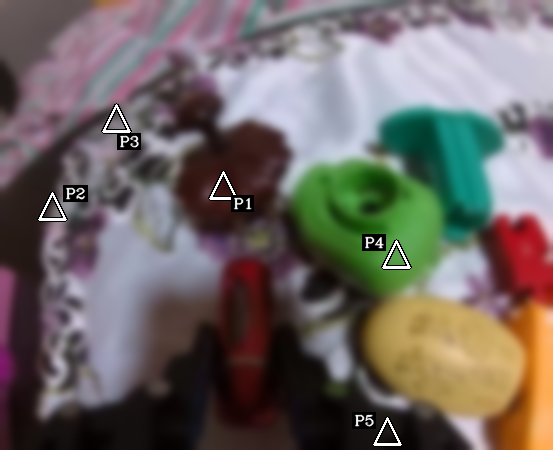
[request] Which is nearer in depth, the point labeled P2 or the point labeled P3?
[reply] The point labeled P2
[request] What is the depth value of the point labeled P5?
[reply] 62 mm
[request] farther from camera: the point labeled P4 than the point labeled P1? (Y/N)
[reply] N
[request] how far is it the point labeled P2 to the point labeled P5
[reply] 308 mm
